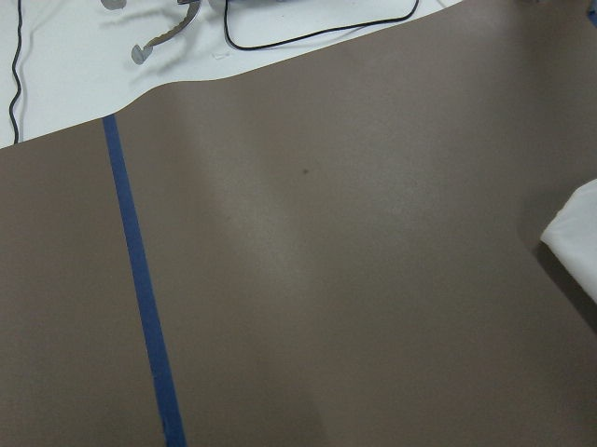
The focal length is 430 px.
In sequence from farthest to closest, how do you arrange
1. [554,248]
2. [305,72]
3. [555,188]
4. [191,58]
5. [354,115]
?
[191,58] → [305,72] → [354,115] → [555,188] → [554,248]

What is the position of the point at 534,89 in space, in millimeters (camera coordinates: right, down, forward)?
(176, -102, 323)

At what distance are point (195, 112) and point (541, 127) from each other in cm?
25.3

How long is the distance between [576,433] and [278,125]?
0.843 ft

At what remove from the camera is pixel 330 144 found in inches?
12.20

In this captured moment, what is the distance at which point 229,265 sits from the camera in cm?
26.5

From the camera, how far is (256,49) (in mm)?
541

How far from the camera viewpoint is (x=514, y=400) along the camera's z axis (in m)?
0.21

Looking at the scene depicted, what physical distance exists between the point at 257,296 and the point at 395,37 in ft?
0.83

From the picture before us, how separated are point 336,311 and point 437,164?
126 mm

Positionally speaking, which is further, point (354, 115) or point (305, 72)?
point (305, 72)

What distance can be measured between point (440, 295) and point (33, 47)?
1.982 feet

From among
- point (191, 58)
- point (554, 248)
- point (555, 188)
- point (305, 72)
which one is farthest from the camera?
point (191, 58)

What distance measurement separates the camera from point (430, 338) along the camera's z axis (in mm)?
233

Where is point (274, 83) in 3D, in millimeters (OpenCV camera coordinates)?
(-19, -114, 347)

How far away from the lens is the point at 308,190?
0.29 meters

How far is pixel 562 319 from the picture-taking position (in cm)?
23.2

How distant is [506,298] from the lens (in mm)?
241

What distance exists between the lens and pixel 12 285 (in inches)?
10.59

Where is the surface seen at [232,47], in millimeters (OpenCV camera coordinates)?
(-83, -225, 545)

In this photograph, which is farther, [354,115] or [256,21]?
[256,21]

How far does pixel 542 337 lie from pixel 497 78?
0.20m

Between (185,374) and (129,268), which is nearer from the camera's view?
(185,374)
